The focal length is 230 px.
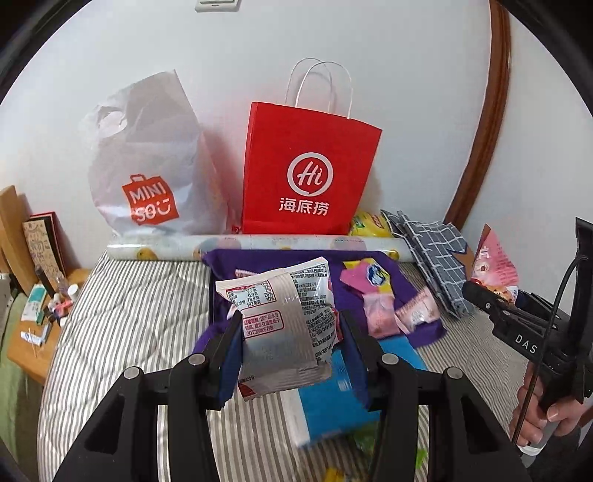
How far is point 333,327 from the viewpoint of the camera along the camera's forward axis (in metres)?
0.119

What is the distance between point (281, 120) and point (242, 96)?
0.129 m

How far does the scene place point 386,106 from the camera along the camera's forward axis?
1.349 ft

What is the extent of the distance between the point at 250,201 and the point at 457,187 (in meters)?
0.674

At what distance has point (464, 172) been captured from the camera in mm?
555

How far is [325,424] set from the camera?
15.2cm

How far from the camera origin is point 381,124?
44.1cm

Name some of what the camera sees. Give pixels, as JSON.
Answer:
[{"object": "black cable", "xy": [556, 308]}]

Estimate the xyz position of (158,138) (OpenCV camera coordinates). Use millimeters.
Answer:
(-190, -168, 248)

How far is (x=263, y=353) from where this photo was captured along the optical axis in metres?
0.105

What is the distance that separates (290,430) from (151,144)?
39.5 cm

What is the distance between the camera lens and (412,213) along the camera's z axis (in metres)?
0.631

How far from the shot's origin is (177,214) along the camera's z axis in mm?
340

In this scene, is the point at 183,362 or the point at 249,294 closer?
the point at 183,362

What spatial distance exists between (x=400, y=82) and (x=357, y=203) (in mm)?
333

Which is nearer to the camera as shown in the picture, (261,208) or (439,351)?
(439,351)

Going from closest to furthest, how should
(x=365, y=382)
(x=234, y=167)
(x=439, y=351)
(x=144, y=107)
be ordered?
(x=365, y=382) < (x=144, y=107) < (x=439, y=351) < (x=234, y=167)

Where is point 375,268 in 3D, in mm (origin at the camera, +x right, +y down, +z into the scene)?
(130, 16, 340)
